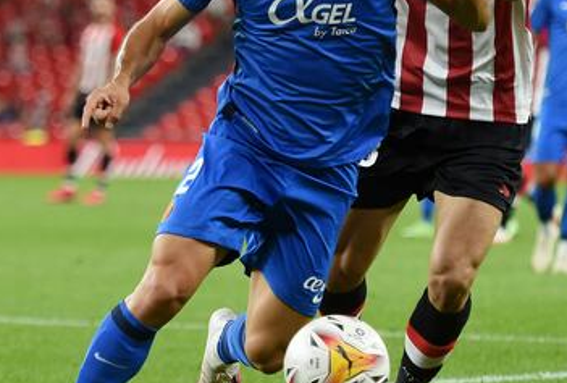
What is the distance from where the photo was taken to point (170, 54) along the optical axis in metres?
78.4

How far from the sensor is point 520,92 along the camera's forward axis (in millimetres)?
15462

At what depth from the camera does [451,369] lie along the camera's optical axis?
19.8 metres

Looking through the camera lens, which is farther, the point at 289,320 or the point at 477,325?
the point at 477,325

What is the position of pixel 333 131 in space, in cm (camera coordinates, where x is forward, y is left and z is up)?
(1427, -17, 20)

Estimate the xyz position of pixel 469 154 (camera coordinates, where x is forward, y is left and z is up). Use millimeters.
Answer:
(15237, -674, 135)

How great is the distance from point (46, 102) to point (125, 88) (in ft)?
208

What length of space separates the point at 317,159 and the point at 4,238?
81.4 feet

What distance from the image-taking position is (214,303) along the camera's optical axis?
1079 inches

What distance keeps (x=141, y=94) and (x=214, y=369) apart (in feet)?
206

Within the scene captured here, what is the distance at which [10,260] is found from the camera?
111 feet

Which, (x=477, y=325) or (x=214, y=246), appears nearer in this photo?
(x=214, y=246)

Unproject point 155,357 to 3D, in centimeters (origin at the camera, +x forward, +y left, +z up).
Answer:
(2100, 64, -83)

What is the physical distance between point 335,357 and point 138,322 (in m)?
0.77

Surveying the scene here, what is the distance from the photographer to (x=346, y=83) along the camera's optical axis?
46.6 ft

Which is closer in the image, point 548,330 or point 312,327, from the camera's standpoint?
point 312,327

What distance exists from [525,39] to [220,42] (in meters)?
64.2

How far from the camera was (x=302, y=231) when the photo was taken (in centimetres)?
1424

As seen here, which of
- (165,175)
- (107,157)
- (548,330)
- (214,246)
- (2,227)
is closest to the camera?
(214,246)

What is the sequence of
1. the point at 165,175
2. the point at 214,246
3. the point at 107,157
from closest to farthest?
1. the point at 214,246
2. the point at 107,157
3. the point at 165,175

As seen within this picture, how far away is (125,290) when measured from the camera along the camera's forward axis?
28.8 m

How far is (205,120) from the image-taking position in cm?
7425

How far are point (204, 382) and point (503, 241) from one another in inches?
930
